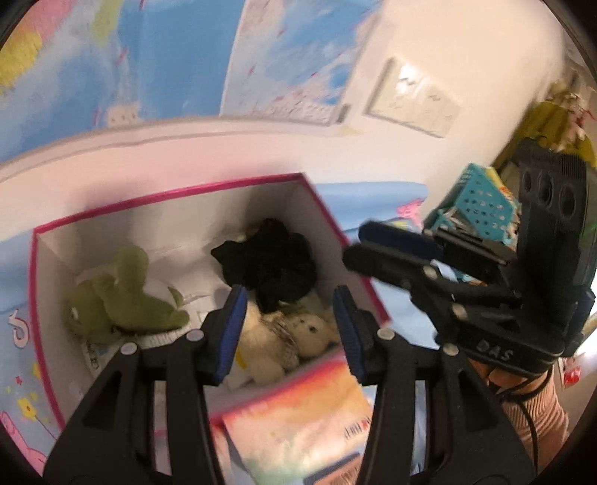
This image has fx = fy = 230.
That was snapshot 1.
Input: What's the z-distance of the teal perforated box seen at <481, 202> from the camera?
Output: 55.2 centimeters.
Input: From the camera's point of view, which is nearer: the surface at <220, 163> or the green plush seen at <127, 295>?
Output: The green plush seen at <127, 295>, it seems.
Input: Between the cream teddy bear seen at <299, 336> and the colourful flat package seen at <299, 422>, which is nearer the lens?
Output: The colourful flat package is in front.
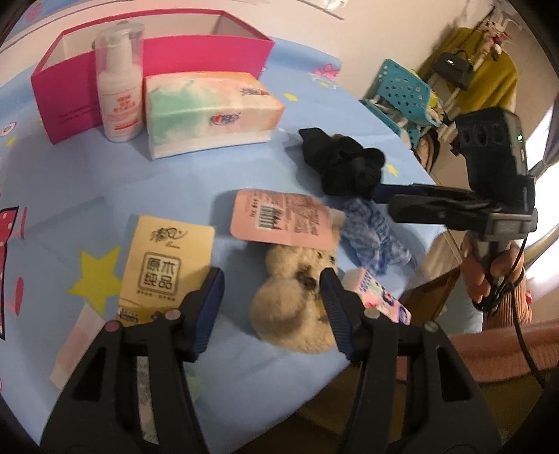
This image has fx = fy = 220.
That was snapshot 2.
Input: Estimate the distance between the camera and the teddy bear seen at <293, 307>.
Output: Somewhere near 11.1 centimeters.
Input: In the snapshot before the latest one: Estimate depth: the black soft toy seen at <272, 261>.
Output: That's 22.5 centimeters.
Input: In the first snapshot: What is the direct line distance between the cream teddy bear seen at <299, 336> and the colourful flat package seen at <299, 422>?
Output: They're about 7.8 centimeters apart.
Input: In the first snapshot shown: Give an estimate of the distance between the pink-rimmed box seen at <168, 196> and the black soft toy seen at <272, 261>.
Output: They're about 11.6 centimeters apart.
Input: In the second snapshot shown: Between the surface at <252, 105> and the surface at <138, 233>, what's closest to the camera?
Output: The surface at <138, 233> is nearer.
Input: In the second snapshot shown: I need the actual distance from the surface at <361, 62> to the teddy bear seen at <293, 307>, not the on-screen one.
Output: Straight line: 80.0 centimeters.
